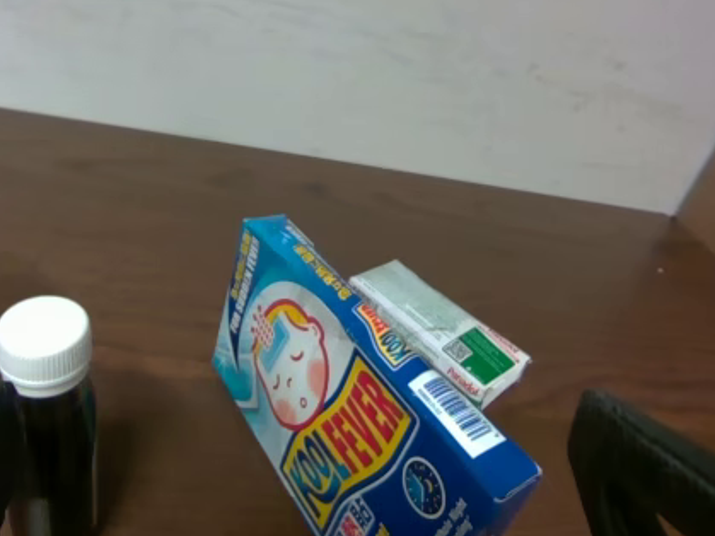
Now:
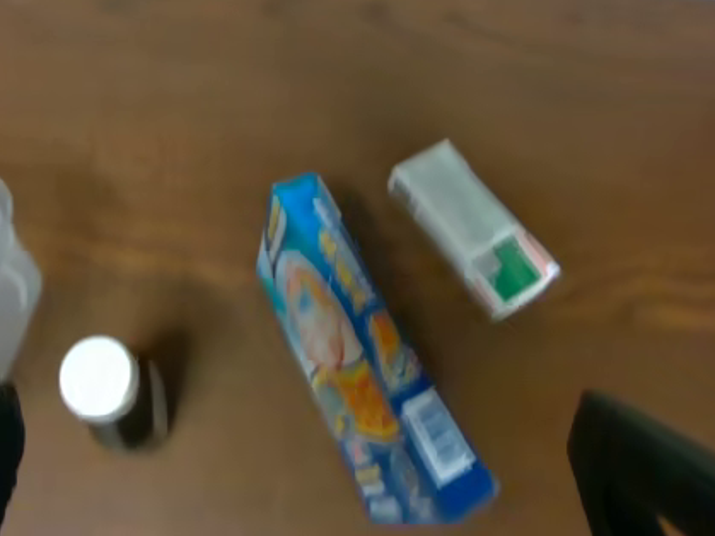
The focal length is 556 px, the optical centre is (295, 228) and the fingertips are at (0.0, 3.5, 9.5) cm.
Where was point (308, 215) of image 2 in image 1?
[280, 236]
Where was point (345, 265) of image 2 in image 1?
[325, 268]
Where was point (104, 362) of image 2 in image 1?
[53, 314]
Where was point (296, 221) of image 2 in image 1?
[267, 242]
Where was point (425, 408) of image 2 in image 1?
[435, 384]
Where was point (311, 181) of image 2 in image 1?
[280, 216]
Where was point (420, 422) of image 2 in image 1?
[432, 398]
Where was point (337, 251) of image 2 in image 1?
[314, 259]
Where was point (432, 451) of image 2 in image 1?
[452, 427]
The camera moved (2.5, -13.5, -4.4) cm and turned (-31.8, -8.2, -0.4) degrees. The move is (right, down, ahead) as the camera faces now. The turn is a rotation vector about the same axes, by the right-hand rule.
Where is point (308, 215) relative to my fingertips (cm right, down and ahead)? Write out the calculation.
In image 1: (280, 236)
Lens distortion: small
Corrected for the turn = (280, 236) rotated by (31.8, 8.2, 0.4) degrees = (368, -107)
Parallax in y = -107 - 215 = -322 px
Pixels from centre = -107 - 228 = -335 px
Depth = (focal length * move down - pixels from centre * move ahead) / parallax = (556 * (-13.5) - (-335) * (-4.4)) / (-322) = (-7506 - 1474) / (-322) = -8980 / (-322) = 27.9 cm
Right of the camera = (x - centre x) * depth / focal length = (308 - 295) * 27.9 / 556 = 0.7 cm
Down from the camera = (y - centre y) * depth / focal length = (215 - 228) * 27.9 / 556 = -0.7 cm
Offset = (right, down, depth) - fingertips = (0.7, -0.7, 27.9) - (0.0, 3.5, 9.5) = (0.7, -4.2, 18.4) cm
Between the fingers? no
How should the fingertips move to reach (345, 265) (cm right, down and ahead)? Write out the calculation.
In image 1: (325, 268)
Lens distortion: small
Corrected for the turn = (325, 268) rotated by (31.8, 8.2, 0.4) degrees = (418, -66)
Parallax in y = -66 - 265 = -331 px
Pixels from centre = -66 - 228 = -294 px
Depth = (focal length * move down - pixels from centre * move ahead) / parallax = (556 * (-13.5) - (-294) * (-4.4)) / (-331) = (-7506 - 1293.6) / (-331) = -8799.6 / (-331) = 26.6 cm
Right of the camera = (x - centre x) * depth / focal length = (345 - 295) * 26.6 / 556 = 2.4 cm
Down from the camera = (y - centre y) * depth / focal length = (265 - 228) * 26.6 / 556 = 1.8 cm
Offset = (right, down, depth) - fingertips = (2.4, 1.8, 26.6) - (0.0, 3.5, 9.5) = (2.4, -1.7, 17.1) cm
Between the fingers? no
